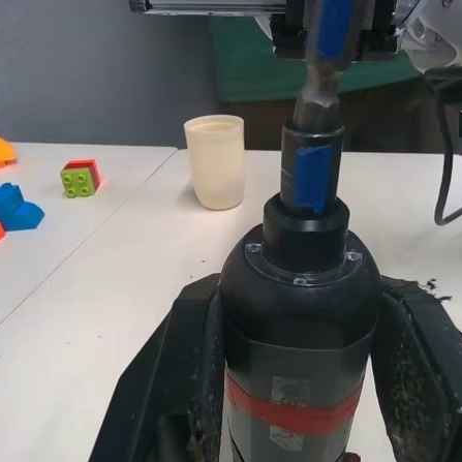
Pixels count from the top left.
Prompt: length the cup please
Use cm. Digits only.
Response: 10

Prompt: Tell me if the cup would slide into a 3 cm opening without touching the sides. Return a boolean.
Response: false

